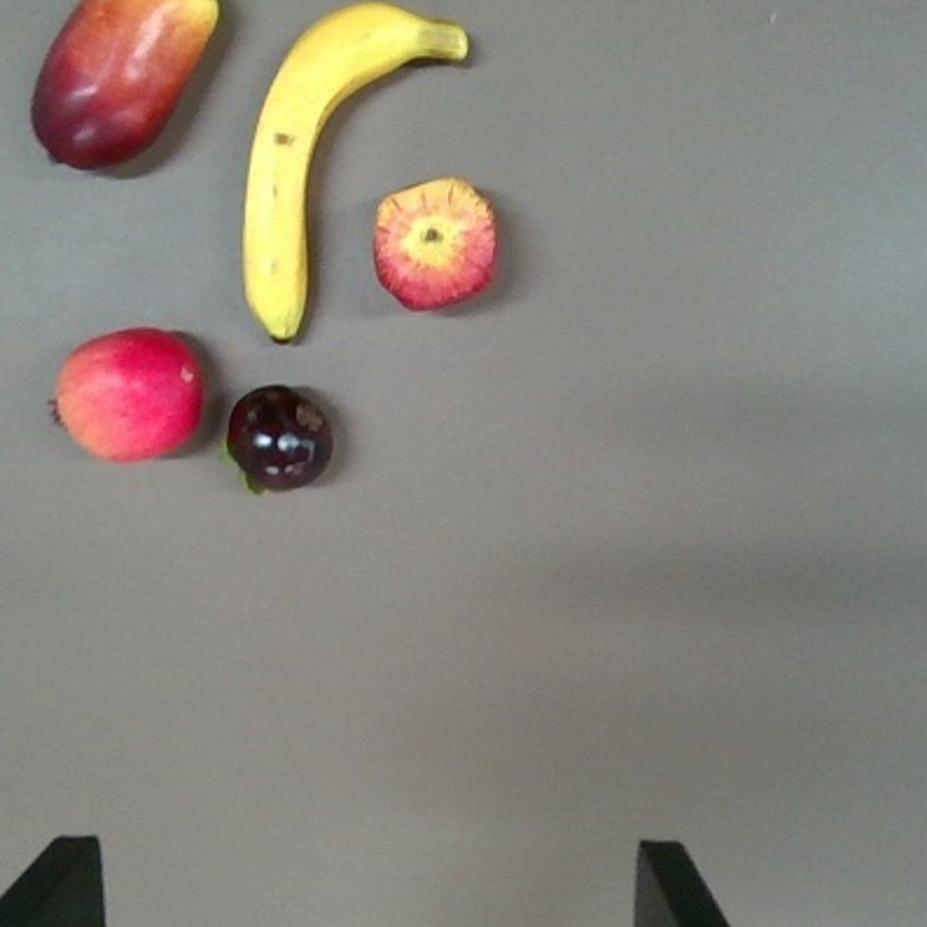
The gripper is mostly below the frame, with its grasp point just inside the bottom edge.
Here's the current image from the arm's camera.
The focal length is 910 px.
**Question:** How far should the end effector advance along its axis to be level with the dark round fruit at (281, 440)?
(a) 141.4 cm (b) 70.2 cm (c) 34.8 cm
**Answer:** (c) 34.8 cm

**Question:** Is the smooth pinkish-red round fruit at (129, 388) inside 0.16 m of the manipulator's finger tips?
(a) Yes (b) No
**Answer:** (b) No

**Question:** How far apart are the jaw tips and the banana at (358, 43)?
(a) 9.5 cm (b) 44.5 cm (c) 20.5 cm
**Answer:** (b) 44.5 cm

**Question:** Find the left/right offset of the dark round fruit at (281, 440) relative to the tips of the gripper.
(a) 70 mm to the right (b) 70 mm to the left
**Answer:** (b) 70 mm to the left

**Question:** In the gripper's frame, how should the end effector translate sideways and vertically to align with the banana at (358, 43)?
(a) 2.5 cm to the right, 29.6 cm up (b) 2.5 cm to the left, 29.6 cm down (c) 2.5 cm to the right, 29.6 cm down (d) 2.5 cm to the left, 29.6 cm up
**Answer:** (d) 2.5 cm to the left, 29.6 cm up

